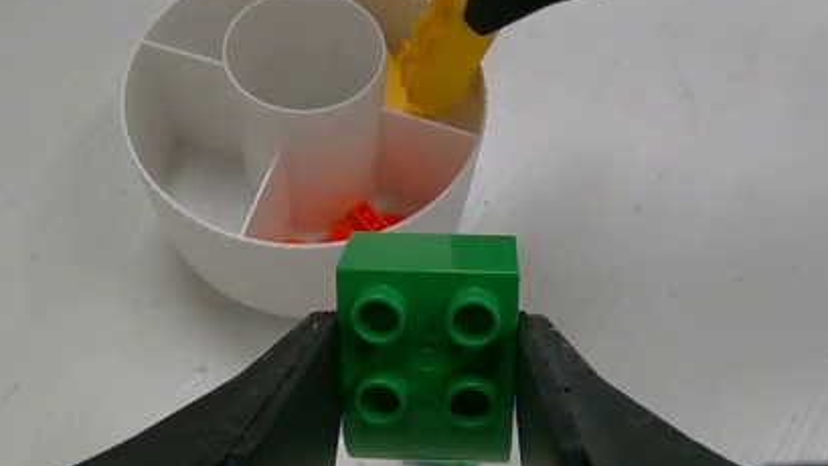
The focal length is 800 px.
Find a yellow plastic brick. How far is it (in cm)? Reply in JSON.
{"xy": [440, 59], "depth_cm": 31.7}
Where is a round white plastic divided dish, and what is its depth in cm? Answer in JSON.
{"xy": [260, 126], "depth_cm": 30.0}
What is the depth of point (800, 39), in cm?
50.4
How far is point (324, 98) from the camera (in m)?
0.346
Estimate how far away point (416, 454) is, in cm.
15.1
